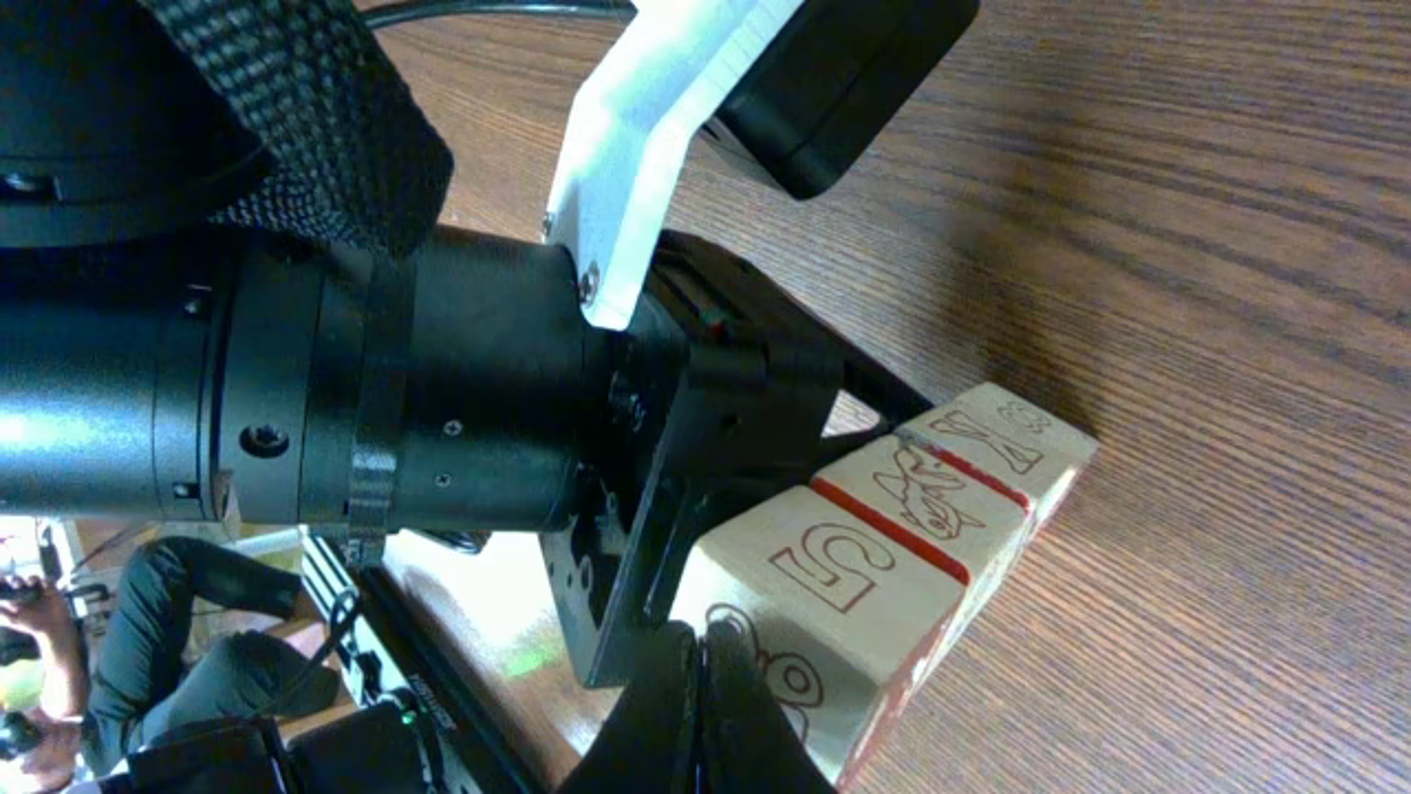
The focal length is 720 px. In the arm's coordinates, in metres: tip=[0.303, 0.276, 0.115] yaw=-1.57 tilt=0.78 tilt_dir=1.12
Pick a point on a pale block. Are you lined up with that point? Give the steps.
Pale block: at (841, 605)
Where the gripper would land if lowered vertically: (1022, 486)
Error right in the image ≈ 0.015 m, after correcting for the viewing angle (in raw pixels, the point is left of the landing spot)
Error up in the image ≈ 0.008 m, after correcting for the viewing angle (in raw pixels, the point is below the landing spot)
Image right, in the arm's axes = (cos(yaw), sin(yaw)) = (cos(-1.57), sin(-1.57)) = (0.001, -1.000)
Image up, in the arm's axes = (-sin(yaw), cos(yaw)) = (1.000, 0.001)
Move = error right * image right + error up * image up = 0.015 * (0.001, -1.000) + 0.008 * (1.000, 0.001) = (0.008, -0.015) m
New position = tip + move = (0.303, 0.276) + (0.008, -0.015) = (0.311, 0.261) m
Length of the move = sqrt(0.008^2 + (-0.015)^2) = 0.017 m
Lined up (within 0.02 m)? 0.017 < 0.02, so yes
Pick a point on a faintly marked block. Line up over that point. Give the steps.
Faintly marked block: at (1002, 440)
Where the gripper would land if lowered vertically: (1022, 486)
Error right in the image ≈ 0.007 m, after correcting for the viewing angle (in raw pixels, the point is left of the landing spot)
Error up in the image ≈ 0.018 m
Image right, in the arm's axes = (cos(yaw), sin(yaw)) = (cos(-1.57), sin(-1.57)) = (0.001, -1.000)
Image up, in the arm's axes = (-sin(yaw), cos(yaw)) = (1.000, 0.001)
Move = error right * image right + error up * image up = 0.007 * (0.001, -1.000) + 0.018 * (1.000, 0.001) = (0.018, -0.007) m
New position = tip + move = (0.303, 0.276) + (0.018, -0.007) = (0.321, 0.269) m
Length of the move = sqrt(0.018^2 + (-0.007)^2) = 0.019 m
Already lined up (within 0.02 m)? 0.019 < 0.02, so yes
